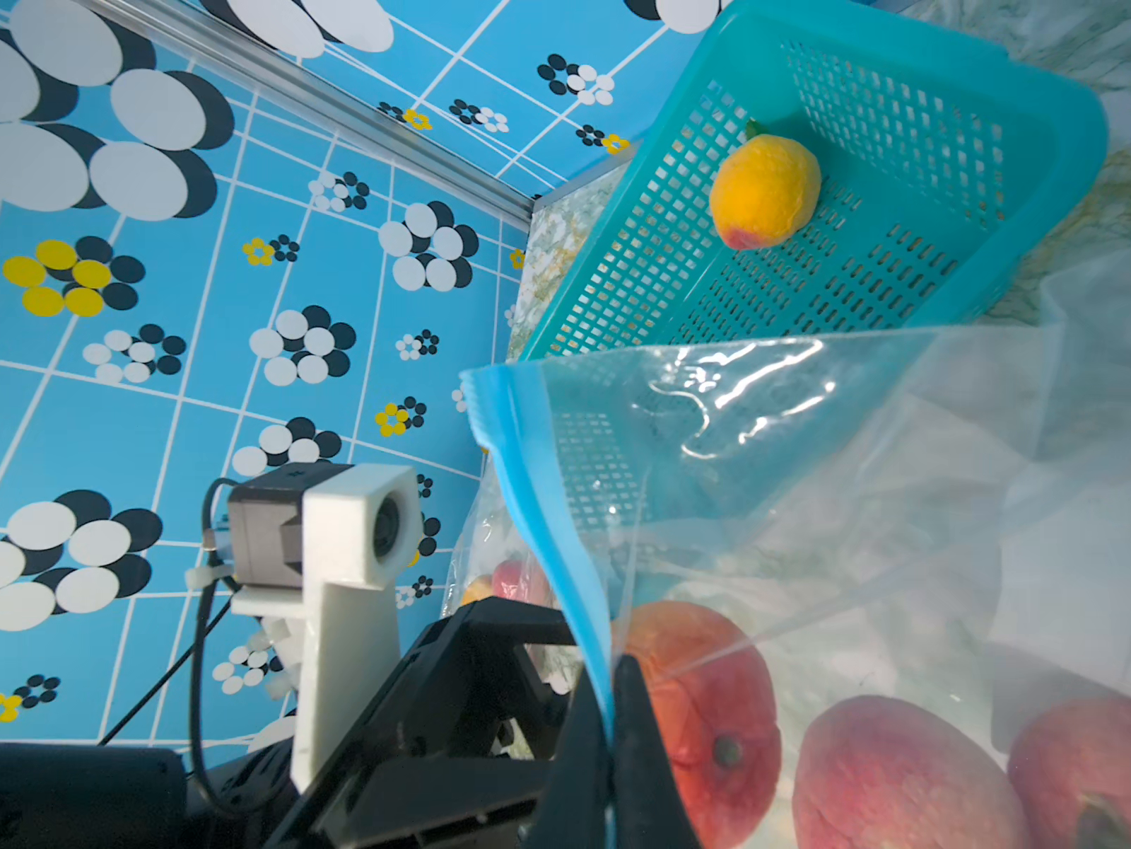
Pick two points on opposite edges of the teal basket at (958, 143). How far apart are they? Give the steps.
Real size ≈ 28.3 cm
Edge pixels: (622, 180), (1106, 140)
Apparent size = √((1106 - 622)² + (180 - 140)²) = 486 px
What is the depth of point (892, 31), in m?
0.231
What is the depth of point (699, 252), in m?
0.433
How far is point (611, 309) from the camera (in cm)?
45.1
